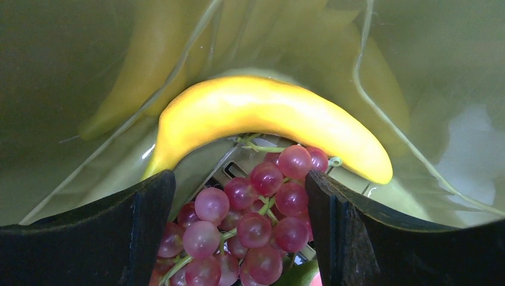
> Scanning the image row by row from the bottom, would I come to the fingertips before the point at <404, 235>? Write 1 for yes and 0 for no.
0
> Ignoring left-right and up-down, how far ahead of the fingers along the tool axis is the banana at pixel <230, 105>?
about 21 millimeters
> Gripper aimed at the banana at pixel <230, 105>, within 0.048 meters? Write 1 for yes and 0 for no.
1
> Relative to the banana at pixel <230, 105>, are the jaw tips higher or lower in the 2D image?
lower
